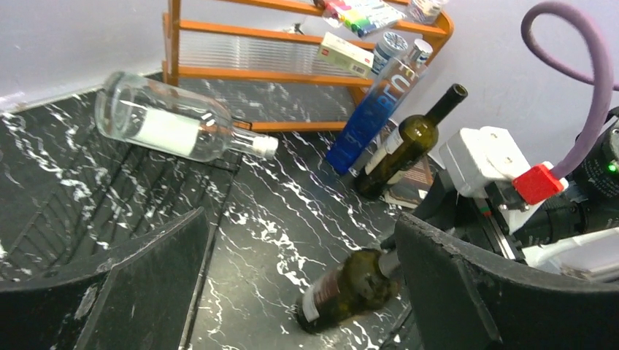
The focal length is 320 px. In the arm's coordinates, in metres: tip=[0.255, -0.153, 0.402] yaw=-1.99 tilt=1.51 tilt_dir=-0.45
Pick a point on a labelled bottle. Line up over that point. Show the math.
Labelled bottle: at (151, 114)
Going straight down, the gripper lands at: (205, 340)
Gap right in the picture ≈ -0.132 m
Gap up in the picture ≈ 0.242 m
Picture right, in the arm's axes = (cos(yaw), sin(yaw)) = (cos(-1.99), sin(-1.99)) = (-0.407, -0.913)
Picture up, in the arm's axes = (-sin(yaw), cos(yaw)) = (0.913, -0.407)
Move = gap right · picture right + gap up · picture up = -0.132 · (-0.407, -0.913) + 0.242 · (0.913, -0.407) = (0.275, 0.022) m
New position = tip + move = (0.255, -0.153) + (0.275, 0.022) = (0.530, -0.131) m
Distance to move = √(0.275² + 0.022²) = 0.276 m
Lined up already (within 0.02 m)? 0.276 ≥ 0.02, so no
